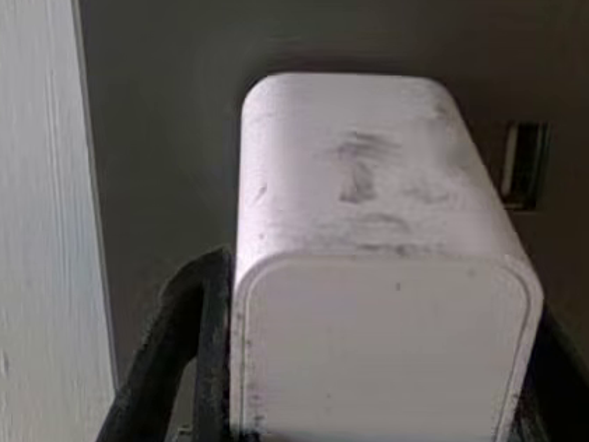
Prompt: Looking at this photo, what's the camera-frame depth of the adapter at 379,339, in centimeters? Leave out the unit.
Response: 9.2

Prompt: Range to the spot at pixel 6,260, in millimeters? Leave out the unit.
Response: 153

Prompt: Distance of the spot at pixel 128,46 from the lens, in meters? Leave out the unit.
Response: 0.131

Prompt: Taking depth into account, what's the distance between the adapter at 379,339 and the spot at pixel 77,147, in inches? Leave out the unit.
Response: 2.9

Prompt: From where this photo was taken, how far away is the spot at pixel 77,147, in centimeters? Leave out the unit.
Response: 14.6

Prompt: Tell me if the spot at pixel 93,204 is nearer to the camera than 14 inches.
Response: yes

